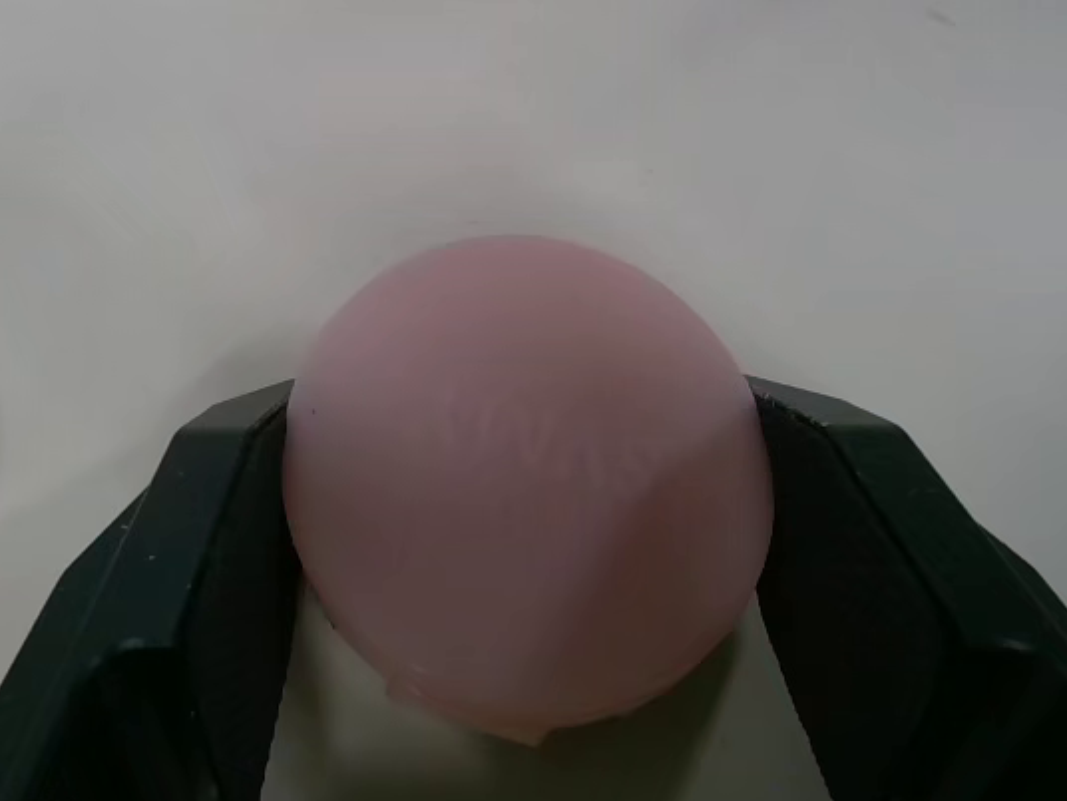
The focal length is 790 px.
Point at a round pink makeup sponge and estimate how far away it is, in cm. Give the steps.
Position in the image: (528, 473)
Edges: (451, 246), (604, 716)
Apparent size = √((604 − 451)² + (716 − 246)²) = 494 px
True size ≈ 5.1 cm
Depth = focal length × true size / apparent size = 790 × 5.1 / 494 = 8.2 cm
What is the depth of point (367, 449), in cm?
7.7
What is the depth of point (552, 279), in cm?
8.7
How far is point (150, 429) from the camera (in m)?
0.105
